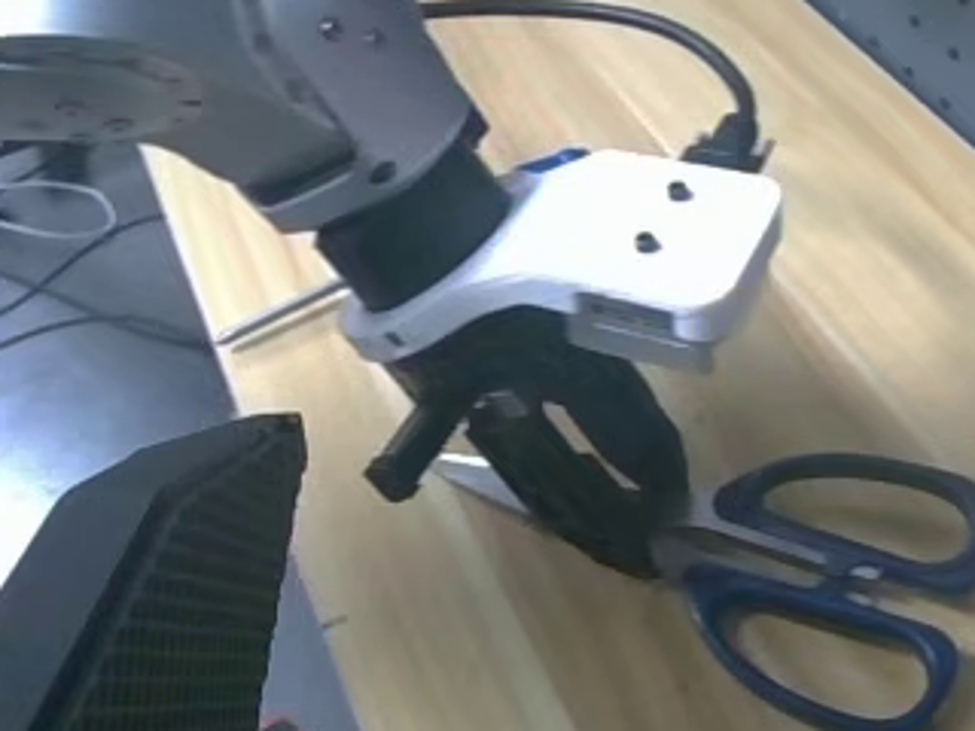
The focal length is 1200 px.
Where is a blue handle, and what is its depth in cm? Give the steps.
Position in the image: (723, 592)
Endpoints: (687, 591), (939, 706)
Apparent size = √((939 - 687)² + (706 - 591)²) = 277 px
Physical size ≈ 7.5 cm
Depth = focal length · physical size / apparent size = 1200 · 7.5 / 277 = 32.5 cm
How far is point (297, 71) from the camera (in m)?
0.253
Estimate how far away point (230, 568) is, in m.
0.086
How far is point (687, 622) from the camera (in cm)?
34.6
